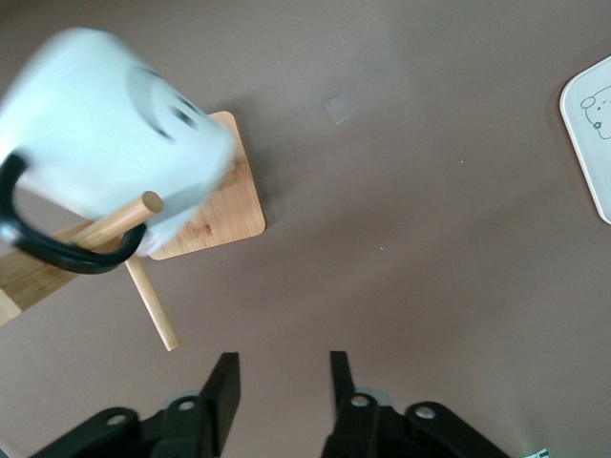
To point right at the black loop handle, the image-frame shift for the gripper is up.
